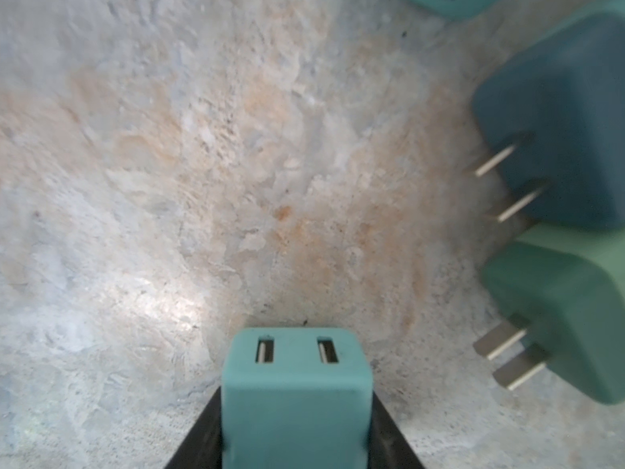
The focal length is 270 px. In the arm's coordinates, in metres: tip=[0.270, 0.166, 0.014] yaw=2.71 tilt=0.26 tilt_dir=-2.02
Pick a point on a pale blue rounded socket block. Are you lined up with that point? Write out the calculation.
Pale blue rounded socket block: at (454, 3)
Spot straight below the gripper: (284, 393)
Offset right in the image ≈ 0.041 m
Offset up in the image ≈ 0.109 m
Image right, in the arm's axes = (cos(yaw), sin(yaw)) = (cos(2.71), sin(2.71)) = (-0.908, 0.418)
Image up, in the arm's axes = (-sin(yaw), cos(yaw)) = (-0.418, -0.908)
Move = offset right × image right + offset up × image up = 0.041 × (-0.908, 0.418) + 0.109 × (-0.418, -0.908) = (-0.083, -0.082) m
New position = tip + move = (0.270, 0.166) + (-0.083, -0.082) = (0.187, 0.084) m
Length of the move = √((-0.083)² + (-0.082)²) = 0.117 m
Lined up (within 0.02 m)? 0.117 ≥ 0.02, so no
